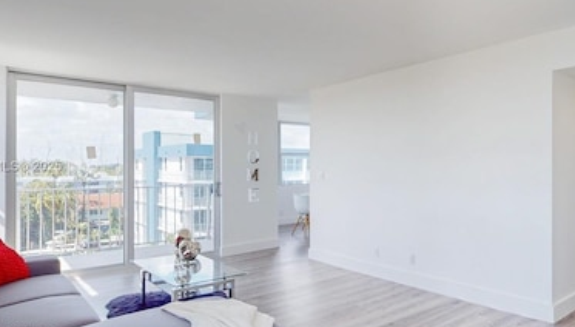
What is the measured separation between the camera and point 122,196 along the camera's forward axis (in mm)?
5723

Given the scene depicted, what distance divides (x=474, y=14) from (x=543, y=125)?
115cm

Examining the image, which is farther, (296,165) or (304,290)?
(296,165)

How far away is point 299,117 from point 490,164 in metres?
5.76

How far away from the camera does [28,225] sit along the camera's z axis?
17.4 ft

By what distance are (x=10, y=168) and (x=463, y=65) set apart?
4893 millimetres

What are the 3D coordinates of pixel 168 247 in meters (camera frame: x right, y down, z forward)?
(-1.57, 1.16, 6.08)

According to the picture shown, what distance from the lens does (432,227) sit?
4.17m

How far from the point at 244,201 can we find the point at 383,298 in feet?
10.2

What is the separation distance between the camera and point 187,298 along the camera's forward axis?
340 cm

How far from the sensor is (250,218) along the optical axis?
6616mm

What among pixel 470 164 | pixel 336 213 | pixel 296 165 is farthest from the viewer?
pixel 296 165

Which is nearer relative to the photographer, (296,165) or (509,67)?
(509,67)

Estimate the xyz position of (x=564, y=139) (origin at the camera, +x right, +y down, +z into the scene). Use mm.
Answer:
(2421, -210, 3279)

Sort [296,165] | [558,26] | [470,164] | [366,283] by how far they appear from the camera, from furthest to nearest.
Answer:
[296,165] → [366,283] → [470,164] → [558,26]

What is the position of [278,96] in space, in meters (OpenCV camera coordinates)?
(-0.09, -1.03, 6.55)

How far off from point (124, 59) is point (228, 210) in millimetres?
2695

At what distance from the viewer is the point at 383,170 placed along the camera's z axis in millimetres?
4780

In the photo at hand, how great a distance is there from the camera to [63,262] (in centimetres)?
549

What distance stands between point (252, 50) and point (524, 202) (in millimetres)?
2807

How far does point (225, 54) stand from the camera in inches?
164

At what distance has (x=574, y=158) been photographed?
134 inches
